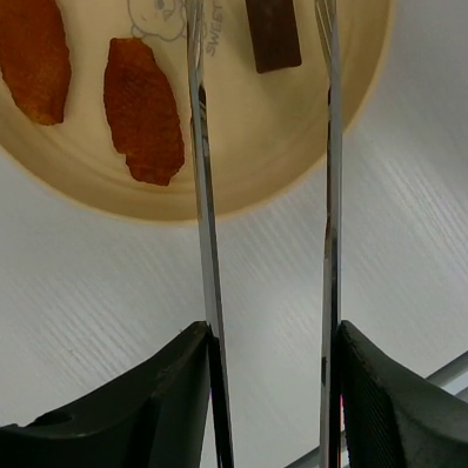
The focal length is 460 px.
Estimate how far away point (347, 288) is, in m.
0.248
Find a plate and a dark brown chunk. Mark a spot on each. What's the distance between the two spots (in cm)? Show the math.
Plate: at (274, 144), depth ≈ 22.4 cm
Dark brown chunk: at (273, 33), depth ≈ 20.1 cm
Difference across the image ≈ 4.3 cm
Depth difference = 22.4 - 20.1 = 2.3 cm
Straight-line distance = √(difference across the image² + depth difference²) = √(4.3² + 2.3²) = 4.9 cm
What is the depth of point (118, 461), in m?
0.065
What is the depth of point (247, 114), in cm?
22.3
